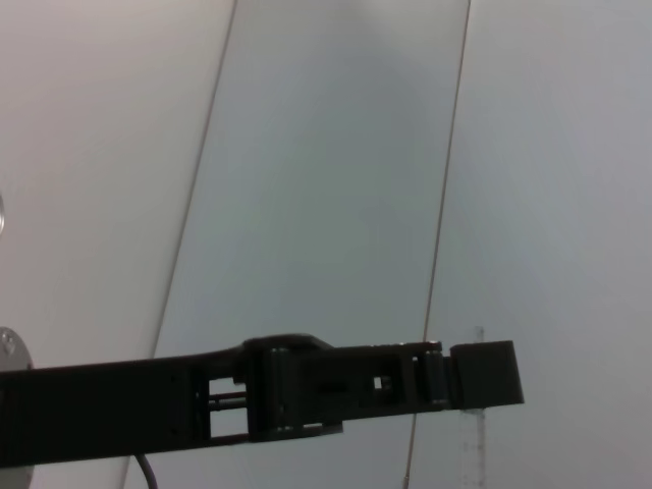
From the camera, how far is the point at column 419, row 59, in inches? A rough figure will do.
about 26 inches
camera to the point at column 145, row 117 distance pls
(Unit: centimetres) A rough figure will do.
about 82 centimetres
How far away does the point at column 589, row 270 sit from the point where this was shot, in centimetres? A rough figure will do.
about 49 centimetres
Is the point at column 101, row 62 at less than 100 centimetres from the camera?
yes
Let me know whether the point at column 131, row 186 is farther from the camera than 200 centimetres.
no
